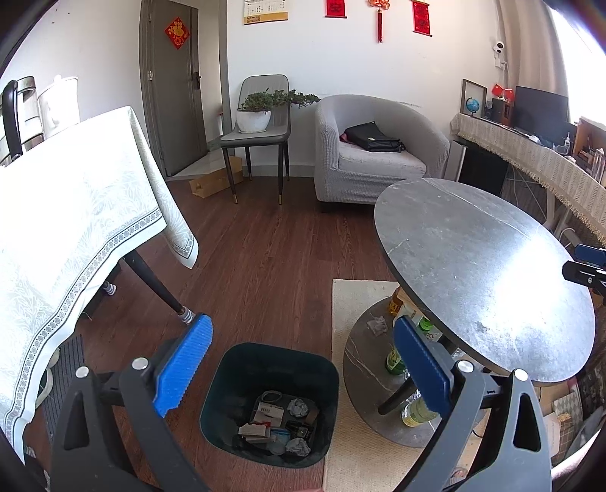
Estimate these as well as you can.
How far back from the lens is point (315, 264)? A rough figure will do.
Around 1.01 m.
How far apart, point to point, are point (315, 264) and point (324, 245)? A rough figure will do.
Roughly 0.14 m in a straight line.
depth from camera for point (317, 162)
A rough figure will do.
The camera is 1.13 m from point (317, 162).
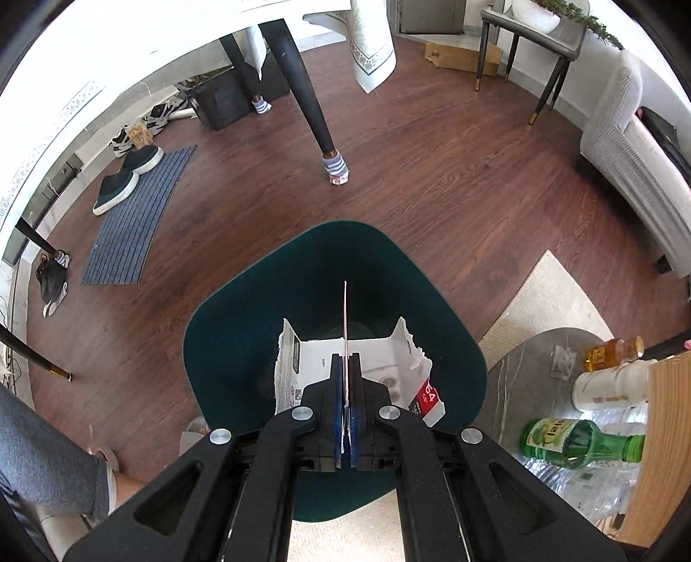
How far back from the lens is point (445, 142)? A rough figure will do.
Around 0.68 m.
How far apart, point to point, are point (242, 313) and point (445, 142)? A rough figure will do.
Roughly 0.77 m in a straight line.
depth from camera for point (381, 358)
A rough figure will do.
The camera is 0.14 m from point (381, 358).
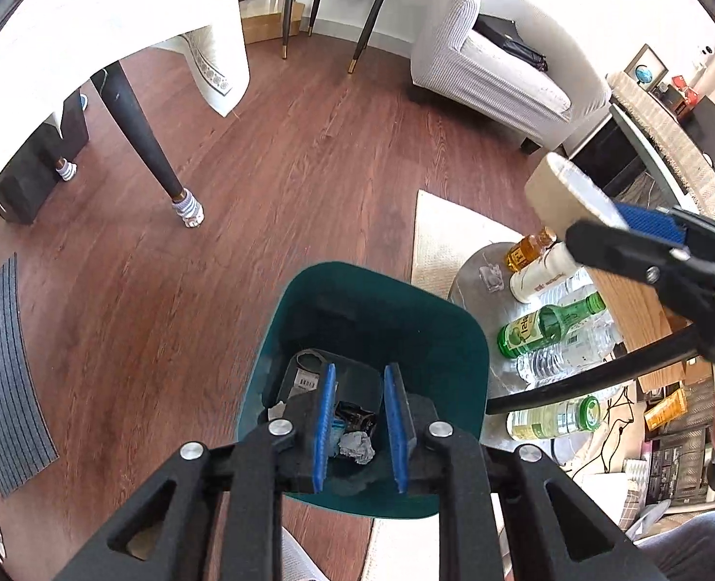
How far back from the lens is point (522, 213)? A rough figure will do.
Around 0.88 m.
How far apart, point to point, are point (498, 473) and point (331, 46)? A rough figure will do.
Roughly 1.64 m in a straight line.
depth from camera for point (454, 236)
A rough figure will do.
The camera is 0.74 m from point (454, 236).
